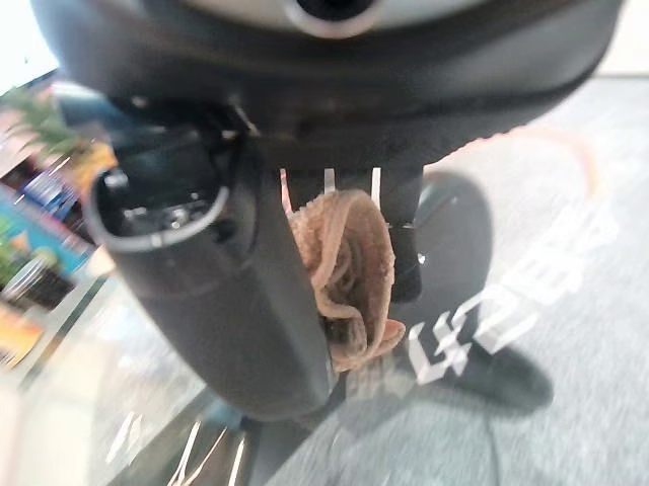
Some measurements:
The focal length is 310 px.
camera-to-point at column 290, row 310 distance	2.7 inches.
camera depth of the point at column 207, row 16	1.6 inches.
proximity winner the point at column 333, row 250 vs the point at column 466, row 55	The point at column 466, row 55.
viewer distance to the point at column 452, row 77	1.8 inches.
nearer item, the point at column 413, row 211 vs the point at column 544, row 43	The point at column 544, row 43.
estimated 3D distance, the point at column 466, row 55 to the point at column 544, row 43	0.4 inches.
